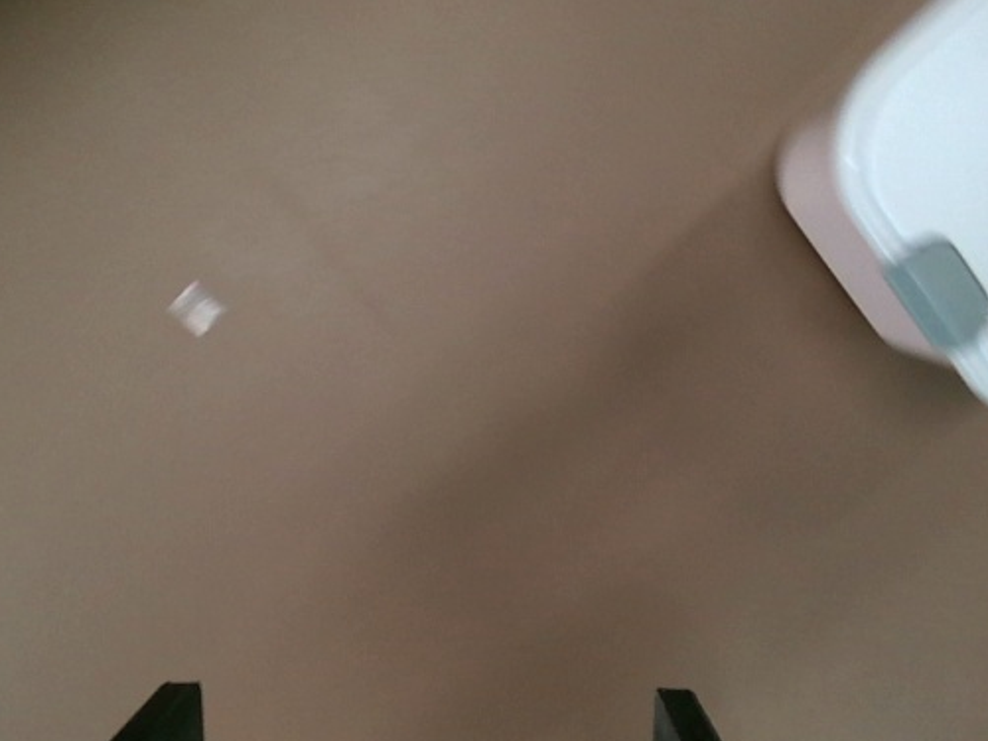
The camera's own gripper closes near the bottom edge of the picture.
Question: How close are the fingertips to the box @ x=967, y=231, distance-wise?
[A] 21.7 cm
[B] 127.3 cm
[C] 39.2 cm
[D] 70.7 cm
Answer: C

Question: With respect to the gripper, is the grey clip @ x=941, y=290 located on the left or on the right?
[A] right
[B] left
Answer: A

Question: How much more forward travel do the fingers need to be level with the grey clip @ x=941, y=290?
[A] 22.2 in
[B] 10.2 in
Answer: B

